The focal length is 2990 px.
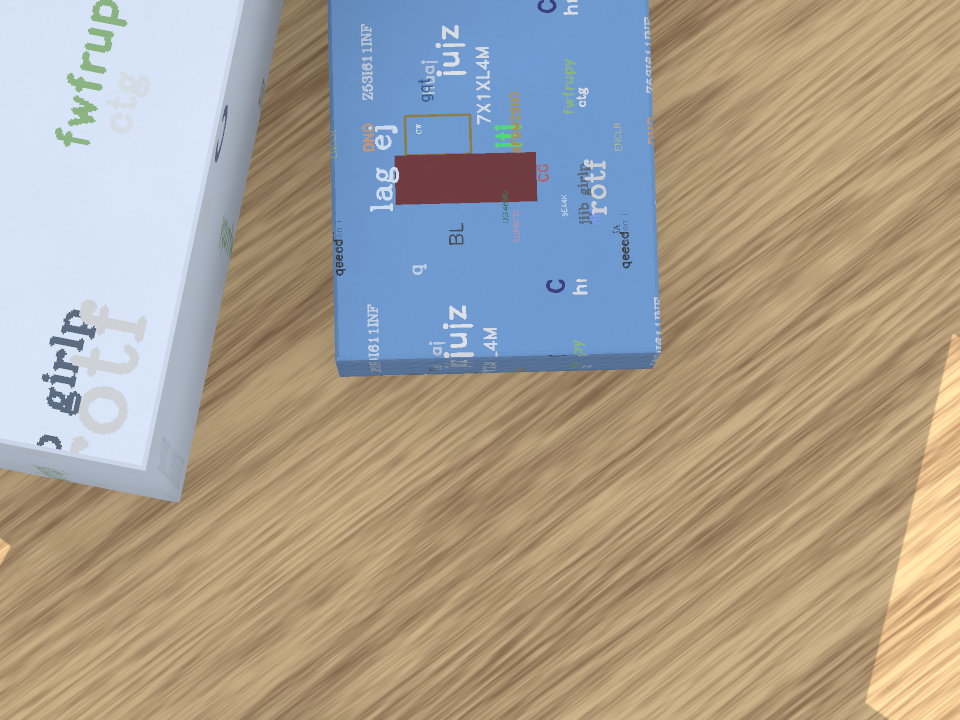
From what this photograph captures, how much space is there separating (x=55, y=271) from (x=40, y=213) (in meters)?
0.01

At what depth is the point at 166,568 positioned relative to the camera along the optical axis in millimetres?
619

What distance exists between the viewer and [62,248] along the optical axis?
55.5 cm

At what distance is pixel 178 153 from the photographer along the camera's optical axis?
0.56 meters

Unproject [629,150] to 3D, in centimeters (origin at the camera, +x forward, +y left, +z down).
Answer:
(60.4, -3.0, -4.2)

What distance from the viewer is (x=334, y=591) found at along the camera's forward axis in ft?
2.03

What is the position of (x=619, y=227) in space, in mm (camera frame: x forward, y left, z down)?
(601, -28, -27)

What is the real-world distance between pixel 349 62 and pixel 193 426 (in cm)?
8.2

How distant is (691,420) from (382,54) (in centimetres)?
10.0

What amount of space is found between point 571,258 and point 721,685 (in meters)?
0.09

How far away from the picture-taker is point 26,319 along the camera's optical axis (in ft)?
1.81

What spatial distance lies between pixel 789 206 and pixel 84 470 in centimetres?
16.0

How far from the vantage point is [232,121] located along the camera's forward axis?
58.2 centimetres

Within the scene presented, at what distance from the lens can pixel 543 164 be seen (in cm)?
60.3

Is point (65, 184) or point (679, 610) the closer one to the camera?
point (65, 184)

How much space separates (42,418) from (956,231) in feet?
0.66

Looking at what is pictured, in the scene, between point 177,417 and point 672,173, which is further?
point 672,173

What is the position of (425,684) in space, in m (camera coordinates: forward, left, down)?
(0.616, 0.011, 0.067)

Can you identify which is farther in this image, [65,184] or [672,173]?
[672,173]

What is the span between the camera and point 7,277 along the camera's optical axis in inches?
21.82

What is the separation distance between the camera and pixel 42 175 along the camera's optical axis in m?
0.56
